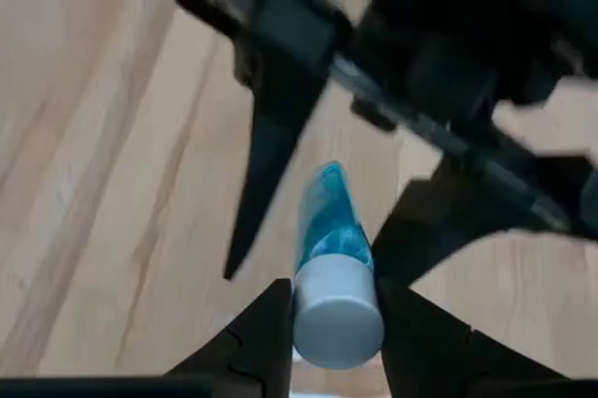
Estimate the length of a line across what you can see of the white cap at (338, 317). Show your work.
Real span ≈ 2.7 cm
Endpoints: (338, 255), (338, 368)
Apparent span = 368 - 255 = 113 px
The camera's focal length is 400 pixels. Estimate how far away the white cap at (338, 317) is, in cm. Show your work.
Depth = focal length * real span / apparent span = 400 * 2.7 / 113 = 9.6 cm
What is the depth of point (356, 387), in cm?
28.6
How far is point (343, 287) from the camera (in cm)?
9.2
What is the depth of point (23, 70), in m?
0.331
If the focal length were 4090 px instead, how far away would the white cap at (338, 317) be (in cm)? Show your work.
Depth = focal length * real span / apparent span = 4090 * 2.7 / 113 = 97.7 cm
